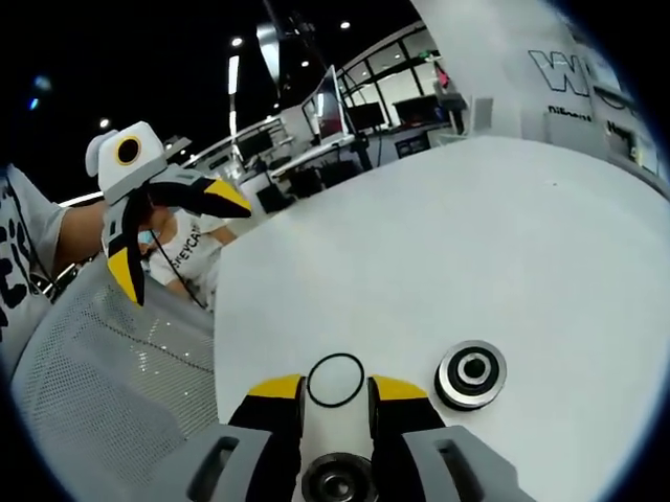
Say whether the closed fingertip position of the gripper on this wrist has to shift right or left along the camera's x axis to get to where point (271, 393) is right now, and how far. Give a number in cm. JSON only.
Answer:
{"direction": "left", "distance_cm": 3.3}

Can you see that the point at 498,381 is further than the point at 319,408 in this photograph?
No

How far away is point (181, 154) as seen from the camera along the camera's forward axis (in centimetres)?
335.2

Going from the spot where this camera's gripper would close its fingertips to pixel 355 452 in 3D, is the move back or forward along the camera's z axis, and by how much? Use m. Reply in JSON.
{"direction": "back", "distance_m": 0.030}

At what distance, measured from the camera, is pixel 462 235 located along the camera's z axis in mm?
222

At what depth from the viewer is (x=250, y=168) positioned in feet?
10.218

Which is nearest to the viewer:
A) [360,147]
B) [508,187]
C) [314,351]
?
[314,351]

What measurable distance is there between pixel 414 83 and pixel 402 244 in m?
3.720

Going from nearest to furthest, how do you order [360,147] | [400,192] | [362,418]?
[362,418] < [400,192] < [360,147]

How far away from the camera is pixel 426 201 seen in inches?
12.66

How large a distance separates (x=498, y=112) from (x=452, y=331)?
221.8 cm

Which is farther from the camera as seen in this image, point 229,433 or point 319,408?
point 319,408

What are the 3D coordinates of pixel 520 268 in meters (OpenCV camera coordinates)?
(0.170, 0.003, 0.154)

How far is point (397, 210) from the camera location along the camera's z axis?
32.5cm

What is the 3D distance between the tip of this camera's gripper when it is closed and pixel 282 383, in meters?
0.044

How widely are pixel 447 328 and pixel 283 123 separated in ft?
16.381

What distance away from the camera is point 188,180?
15.3cm

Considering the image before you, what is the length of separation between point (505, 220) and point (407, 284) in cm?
16.6

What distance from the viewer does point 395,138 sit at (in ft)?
5.526

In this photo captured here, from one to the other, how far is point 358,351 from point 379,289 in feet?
0.222

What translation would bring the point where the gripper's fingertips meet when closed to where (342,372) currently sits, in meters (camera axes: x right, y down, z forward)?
(0.000, 0.015, 0.020)

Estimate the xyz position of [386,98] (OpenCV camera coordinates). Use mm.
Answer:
(863, -2908, 2988)

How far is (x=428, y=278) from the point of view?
191 mm

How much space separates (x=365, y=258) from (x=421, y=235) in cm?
7.3

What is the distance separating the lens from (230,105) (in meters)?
2.845

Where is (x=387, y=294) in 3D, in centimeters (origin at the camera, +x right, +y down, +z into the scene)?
(4.5, 2.6, 19.4)

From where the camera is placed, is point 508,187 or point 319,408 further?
point 508,187
